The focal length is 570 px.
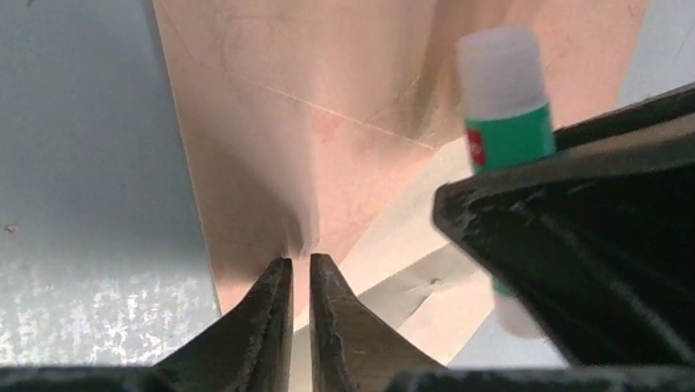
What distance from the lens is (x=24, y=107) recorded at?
87mm

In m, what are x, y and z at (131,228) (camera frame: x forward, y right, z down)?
(0.113, -0.044, 0.007)

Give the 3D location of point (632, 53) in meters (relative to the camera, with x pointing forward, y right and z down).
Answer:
(0.208, 0.100, -0.050)

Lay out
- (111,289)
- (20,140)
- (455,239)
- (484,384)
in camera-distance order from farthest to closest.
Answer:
(455,239) > (111,289) > (20,140) > (484,384)

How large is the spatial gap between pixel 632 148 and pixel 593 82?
115mm

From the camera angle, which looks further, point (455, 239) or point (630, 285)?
point (455, 239)

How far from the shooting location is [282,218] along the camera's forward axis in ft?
0.458

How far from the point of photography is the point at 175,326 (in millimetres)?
137

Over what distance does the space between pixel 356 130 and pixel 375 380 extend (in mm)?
77

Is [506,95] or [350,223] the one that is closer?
[506,95]

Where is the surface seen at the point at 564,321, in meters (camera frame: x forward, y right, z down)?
(0.118, 0.043, 0.025)

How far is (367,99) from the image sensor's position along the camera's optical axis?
13.6 centimetres

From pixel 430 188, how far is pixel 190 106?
87mm

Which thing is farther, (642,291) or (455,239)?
(455,239)

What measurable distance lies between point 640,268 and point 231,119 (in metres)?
0.080

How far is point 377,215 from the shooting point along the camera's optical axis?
0.538 feet

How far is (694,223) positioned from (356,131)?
73 millimetres

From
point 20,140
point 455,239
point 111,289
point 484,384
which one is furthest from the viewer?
point 455,239

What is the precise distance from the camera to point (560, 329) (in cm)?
11.8

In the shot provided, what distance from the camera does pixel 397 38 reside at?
5.17 inches

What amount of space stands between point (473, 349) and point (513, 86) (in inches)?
6.06

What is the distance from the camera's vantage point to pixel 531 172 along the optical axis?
4.58 inches

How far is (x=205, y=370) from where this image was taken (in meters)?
0.074
